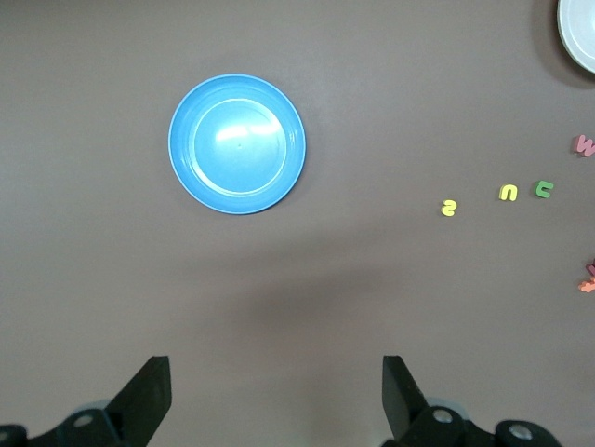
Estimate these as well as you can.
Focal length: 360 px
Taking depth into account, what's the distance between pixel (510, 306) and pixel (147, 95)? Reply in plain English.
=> Just about 25.9 inches.
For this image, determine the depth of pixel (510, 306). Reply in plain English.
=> 23.2 inches or so.
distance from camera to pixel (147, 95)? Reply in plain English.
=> Around 20.6 inches.
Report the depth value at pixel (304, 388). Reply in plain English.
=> Maybe 24.0 inches.
